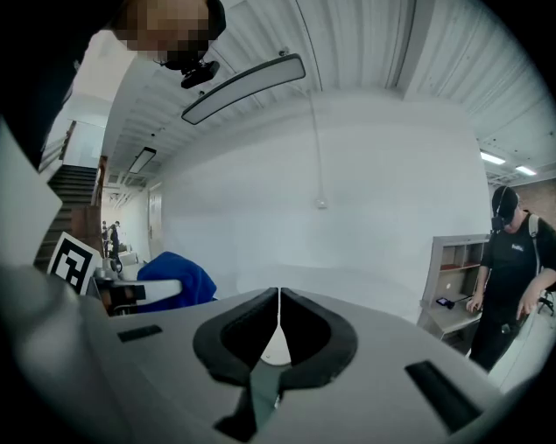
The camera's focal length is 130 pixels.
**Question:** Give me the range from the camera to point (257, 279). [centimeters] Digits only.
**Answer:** 135.9

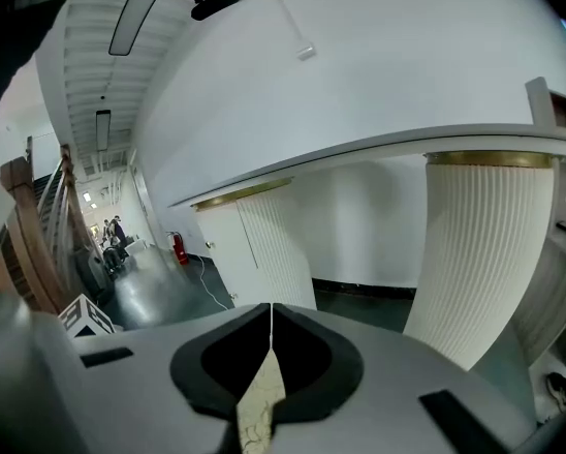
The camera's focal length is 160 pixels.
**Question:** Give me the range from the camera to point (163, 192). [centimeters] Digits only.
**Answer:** 179.7

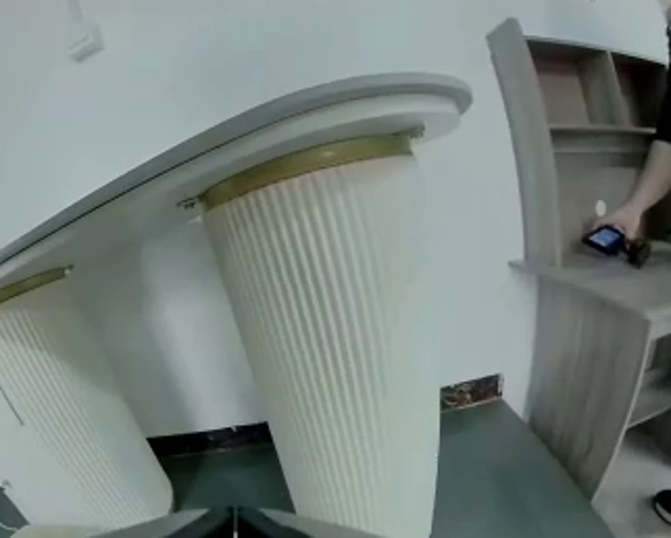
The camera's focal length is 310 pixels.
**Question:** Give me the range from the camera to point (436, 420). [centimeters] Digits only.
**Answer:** 42.5

